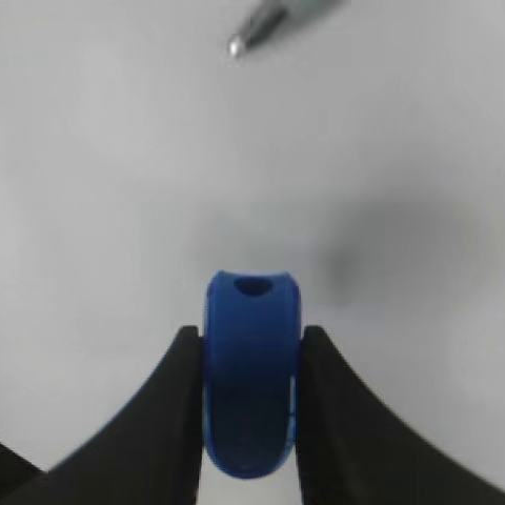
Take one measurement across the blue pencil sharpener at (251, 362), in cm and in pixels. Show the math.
Real size ≈ 4.3 cm
Opposite edges: (251, 275), (251, 479)
Size in the image = 479 - 275 = 204 px
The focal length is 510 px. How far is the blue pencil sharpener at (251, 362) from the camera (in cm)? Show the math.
Distance = focal length × real size / size in the image = 510 × 4.3 / 204 = 10.8 cm
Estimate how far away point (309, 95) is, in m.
0.132
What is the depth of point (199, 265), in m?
0.155
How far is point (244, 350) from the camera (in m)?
0.102
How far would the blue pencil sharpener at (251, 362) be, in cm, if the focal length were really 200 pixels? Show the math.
Distance = focal length × real size / size in the image = 200 × 4.3 / 204 = 4.2 cm
